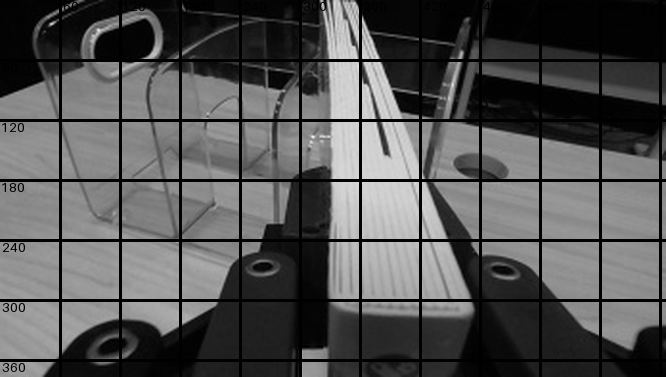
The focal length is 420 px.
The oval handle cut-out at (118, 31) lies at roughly 0.293 m from the camera.
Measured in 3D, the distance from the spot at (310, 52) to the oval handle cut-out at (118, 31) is 0.141 m.
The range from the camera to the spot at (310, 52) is 0.330 m.
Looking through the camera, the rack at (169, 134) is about 0.255 m away.
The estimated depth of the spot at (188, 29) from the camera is 0.351 m.
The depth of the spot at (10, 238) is 0.297 m.
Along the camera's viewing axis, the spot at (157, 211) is 0.323 m out.
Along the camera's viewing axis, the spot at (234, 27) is 0.292 m out.
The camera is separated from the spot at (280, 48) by 0.338 m.
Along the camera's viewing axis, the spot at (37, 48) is 0.243 m out.
